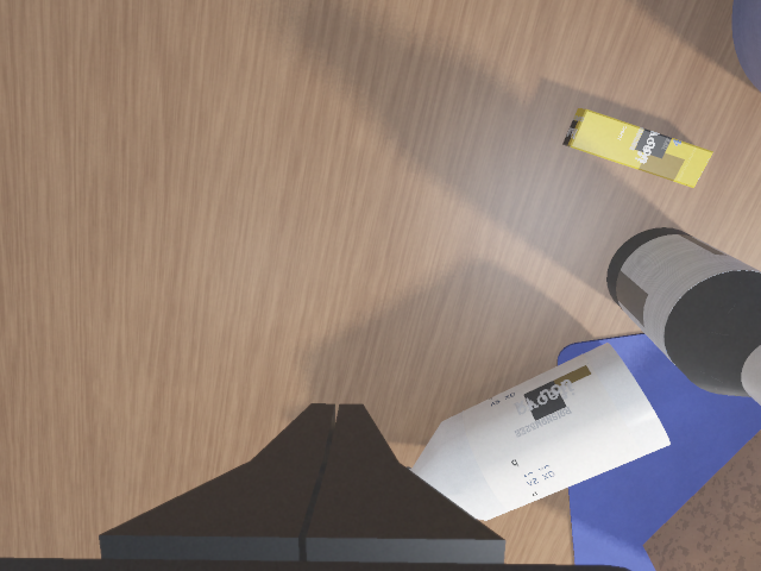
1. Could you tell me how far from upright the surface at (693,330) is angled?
30 degrees.
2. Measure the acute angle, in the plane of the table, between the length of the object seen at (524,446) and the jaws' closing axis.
33 degrees.
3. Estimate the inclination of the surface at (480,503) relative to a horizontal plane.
3 degrees.
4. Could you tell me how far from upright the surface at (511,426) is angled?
32 degrees.
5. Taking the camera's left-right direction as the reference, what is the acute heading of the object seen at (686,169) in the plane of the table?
17 degrees.
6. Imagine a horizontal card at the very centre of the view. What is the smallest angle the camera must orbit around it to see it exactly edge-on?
69 degrees.
